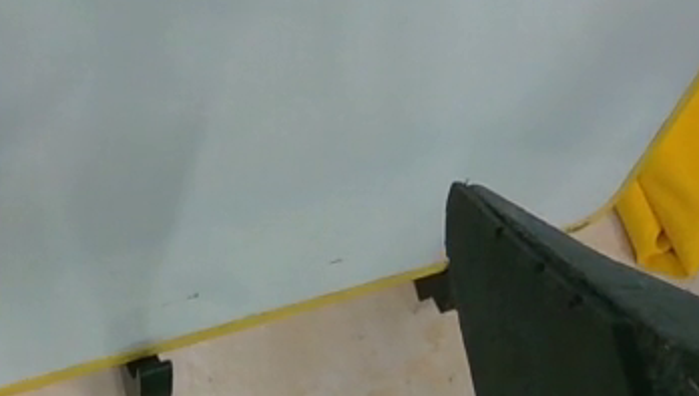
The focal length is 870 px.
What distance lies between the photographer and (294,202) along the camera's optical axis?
303mm

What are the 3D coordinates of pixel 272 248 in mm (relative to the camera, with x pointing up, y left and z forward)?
(-18, 29, 318)

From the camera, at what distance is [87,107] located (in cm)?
22.3

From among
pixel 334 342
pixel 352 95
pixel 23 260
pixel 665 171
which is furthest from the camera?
pixel 665 171

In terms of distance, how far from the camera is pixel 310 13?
0.241 meters

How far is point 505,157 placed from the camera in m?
0.352

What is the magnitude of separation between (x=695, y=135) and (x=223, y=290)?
28.8 centimetres

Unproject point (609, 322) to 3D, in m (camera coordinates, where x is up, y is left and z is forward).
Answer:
(-0.012, -0.026, 0.097)

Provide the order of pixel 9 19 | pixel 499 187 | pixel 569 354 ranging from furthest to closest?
1. pixel 499 187
2. pixel 9 19
3. pixel 569 354

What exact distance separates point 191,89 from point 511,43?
11.7 cm

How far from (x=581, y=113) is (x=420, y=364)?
0.470 feet

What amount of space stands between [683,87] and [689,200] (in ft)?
0.375

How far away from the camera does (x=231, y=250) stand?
305mm

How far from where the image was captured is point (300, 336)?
1.305 ft

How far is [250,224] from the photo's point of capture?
29.9cm

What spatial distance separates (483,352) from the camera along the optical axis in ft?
0.451

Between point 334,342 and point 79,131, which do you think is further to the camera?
point 334,342

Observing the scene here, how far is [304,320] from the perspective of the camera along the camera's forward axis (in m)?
0.400

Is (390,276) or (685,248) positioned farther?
(685,248)

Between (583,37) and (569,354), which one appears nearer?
(569,354)

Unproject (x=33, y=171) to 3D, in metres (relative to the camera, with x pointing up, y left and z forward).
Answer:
(0.007, 0.087, 0.228)

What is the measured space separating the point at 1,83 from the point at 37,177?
3.7 cm

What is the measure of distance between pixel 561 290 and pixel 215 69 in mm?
149
